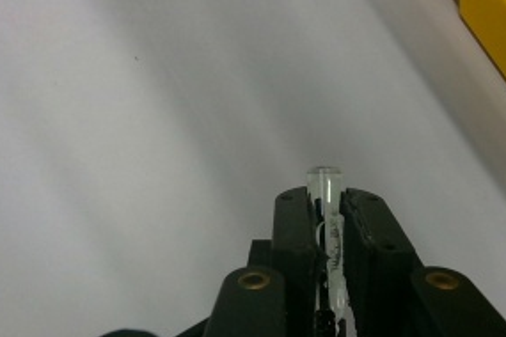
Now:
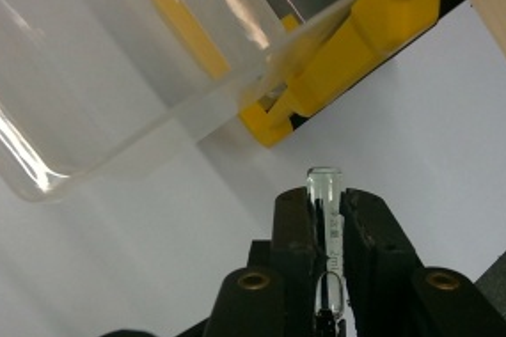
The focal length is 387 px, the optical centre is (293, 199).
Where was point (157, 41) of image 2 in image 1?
[454, 45]
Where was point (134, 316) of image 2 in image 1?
out of view
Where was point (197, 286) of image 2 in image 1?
out of view
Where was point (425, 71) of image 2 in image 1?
out of view
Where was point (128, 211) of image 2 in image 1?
hidden
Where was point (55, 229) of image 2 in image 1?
hidden
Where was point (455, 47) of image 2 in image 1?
out of view
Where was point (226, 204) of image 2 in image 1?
out of view
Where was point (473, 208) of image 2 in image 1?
out of view
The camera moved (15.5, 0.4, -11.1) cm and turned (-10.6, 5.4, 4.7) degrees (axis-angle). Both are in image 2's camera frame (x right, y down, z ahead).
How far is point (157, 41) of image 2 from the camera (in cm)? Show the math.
In image 1: (454, 45)
Lens distortion: small
Without the rotation = (454, 45) rotated by (10.6, -5.4, -4.7) degrees = (409, -51)
Disparity in x = 409 − 157 = 252 px
Pixels from centre = 409 − 293 = 116 px
Depth = (focal length × move right − pixels from centre × move ahead) ÷ disparity = (387 × 15.5 − 116 × (-11.1)) ÷ 252 = (5998.5 − (-1287.6)) ÷ 252 = 7286.1 ÷ 252 = 28.9 cm
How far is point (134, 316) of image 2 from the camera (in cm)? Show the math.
In image 1: out of view, so can't triangulate
Depth ≈ 27.5 cm
